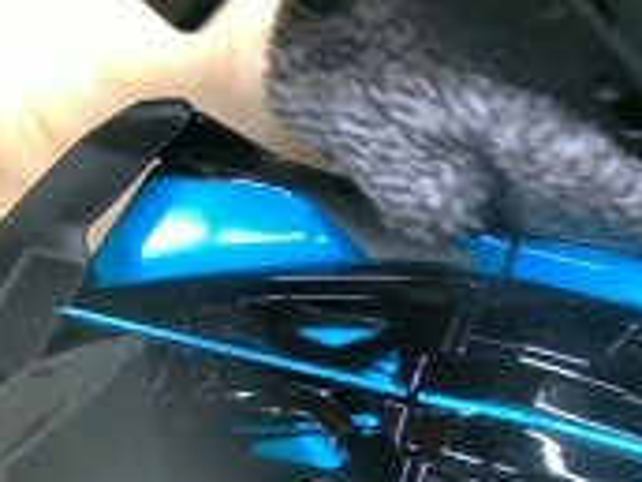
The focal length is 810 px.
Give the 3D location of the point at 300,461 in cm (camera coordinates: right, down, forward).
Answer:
(-0.2, 2.5, 9.3)

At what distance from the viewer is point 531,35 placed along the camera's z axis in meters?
0.091

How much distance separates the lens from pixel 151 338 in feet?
0.349

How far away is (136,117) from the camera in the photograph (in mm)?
122

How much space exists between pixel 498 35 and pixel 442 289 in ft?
0.100

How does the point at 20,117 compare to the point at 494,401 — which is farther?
the point at 20,117

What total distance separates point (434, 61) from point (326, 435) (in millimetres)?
47

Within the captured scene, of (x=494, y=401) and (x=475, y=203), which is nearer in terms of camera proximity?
(x=494, y=401)

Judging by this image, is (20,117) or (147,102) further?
(20,117)

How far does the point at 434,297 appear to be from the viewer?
99mm

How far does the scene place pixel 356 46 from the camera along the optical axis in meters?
0.105

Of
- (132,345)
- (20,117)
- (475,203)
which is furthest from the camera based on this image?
(20,117)

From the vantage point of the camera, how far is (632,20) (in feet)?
0.289

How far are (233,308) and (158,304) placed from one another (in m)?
0.010

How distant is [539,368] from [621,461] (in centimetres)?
1.4

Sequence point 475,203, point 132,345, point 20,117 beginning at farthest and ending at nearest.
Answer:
point 20,117 > point 475,203 > point 132,345

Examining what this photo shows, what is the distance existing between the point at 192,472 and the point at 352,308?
2.7 centimetres

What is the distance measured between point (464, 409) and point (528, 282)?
2.3 cm

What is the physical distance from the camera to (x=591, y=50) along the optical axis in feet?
0.297

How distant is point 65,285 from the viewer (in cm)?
11.3

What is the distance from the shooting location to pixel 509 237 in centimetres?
11.0

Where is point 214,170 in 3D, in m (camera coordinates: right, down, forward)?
(-0.014, -0.010, 0.119)

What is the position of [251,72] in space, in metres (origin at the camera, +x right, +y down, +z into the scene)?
(-0.012, -0.033, 0.171)
